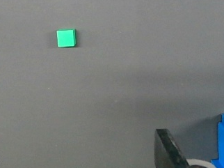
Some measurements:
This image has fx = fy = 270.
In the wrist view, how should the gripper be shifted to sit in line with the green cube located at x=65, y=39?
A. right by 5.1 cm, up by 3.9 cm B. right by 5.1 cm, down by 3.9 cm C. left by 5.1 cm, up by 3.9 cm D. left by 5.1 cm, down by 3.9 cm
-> C.
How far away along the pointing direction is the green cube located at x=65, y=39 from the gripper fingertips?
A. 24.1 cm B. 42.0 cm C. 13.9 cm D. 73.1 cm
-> B.
